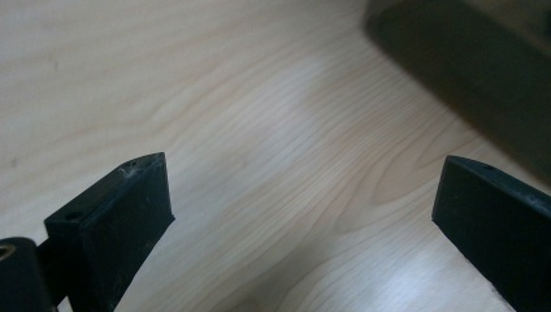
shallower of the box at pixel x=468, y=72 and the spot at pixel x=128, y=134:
the spot at pixel x=128, y=134
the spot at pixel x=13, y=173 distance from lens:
14.7 cm
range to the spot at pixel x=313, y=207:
15.4 cm
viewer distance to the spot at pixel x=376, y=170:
16.9 cm
